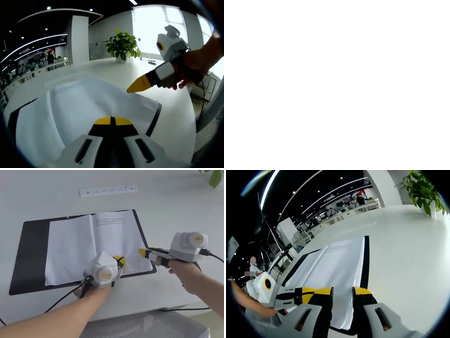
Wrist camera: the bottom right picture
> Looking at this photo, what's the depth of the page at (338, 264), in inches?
8.5
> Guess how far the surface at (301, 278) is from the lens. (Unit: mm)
262
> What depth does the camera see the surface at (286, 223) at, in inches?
129.4
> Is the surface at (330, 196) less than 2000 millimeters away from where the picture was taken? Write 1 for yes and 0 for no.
0
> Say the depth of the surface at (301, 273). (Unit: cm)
29.6
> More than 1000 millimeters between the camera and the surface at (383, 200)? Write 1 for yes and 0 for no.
1
